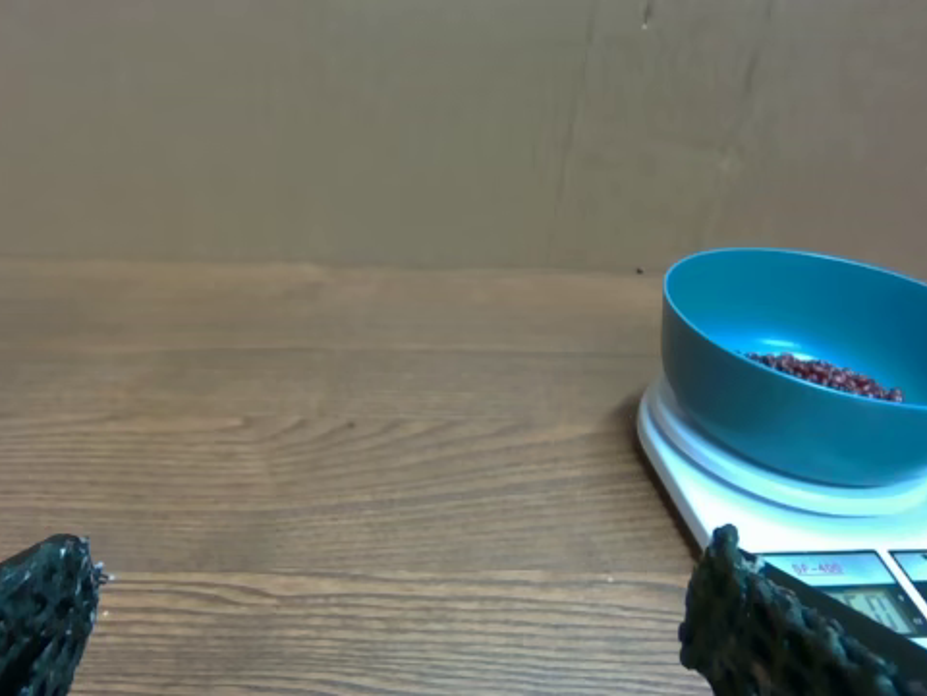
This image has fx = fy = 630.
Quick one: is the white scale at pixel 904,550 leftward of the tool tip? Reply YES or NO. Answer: NO
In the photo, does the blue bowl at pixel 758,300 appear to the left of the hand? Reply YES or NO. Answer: NO
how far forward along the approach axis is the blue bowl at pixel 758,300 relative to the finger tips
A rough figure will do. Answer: 12 inches
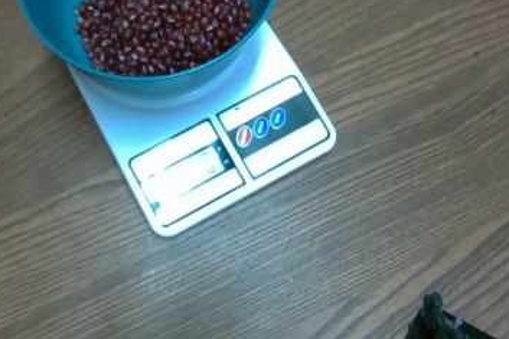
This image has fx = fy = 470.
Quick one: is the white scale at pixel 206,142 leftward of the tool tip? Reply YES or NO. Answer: NO
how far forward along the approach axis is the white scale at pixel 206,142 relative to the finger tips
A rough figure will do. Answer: 10 inches
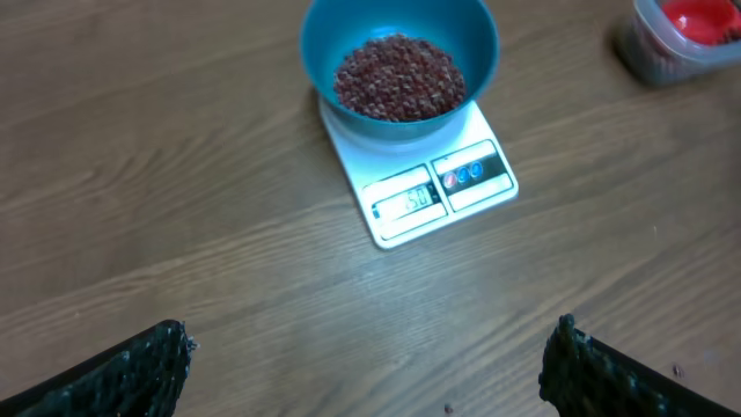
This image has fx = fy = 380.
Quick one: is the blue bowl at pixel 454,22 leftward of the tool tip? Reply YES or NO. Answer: NO
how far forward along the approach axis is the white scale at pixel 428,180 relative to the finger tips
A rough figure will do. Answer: 11 inches
